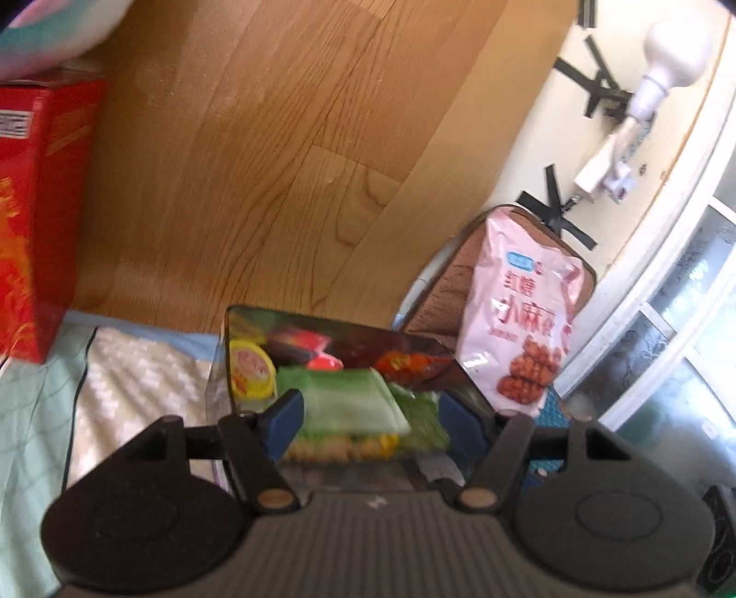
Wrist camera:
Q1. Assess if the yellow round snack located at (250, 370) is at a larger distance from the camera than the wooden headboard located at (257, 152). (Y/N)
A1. N

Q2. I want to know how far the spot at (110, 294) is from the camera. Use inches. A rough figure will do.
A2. 10 in

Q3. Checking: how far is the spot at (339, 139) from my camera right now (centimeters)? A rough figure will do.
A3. 25 cm

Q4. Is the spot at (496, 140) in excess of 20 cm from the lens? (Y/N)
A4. Y

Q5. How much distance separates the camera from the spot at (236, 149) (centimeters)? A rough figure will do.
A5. 23 cm

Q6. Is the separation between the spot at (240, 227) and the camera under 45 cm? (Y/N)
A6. Y

